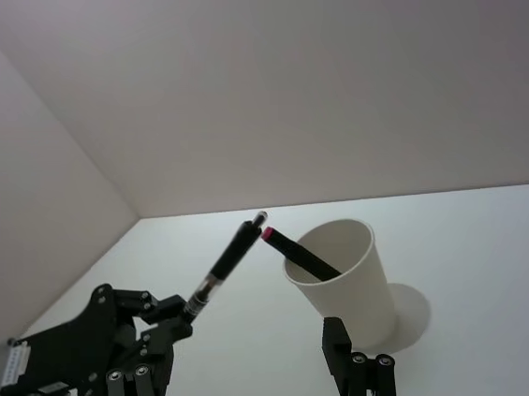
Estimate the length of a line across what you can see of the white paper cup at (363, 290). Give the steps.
True span ≈ 12.4 cm
Edges: (309, 231), (394, 324)
Span in the image = sqrt((394 - 309)^2 + (324 - 231)^2) = 126 px
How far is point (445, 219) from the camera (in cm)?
44.8
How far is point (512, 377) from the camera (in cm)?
28.7
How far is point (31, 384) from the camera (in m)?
0.262
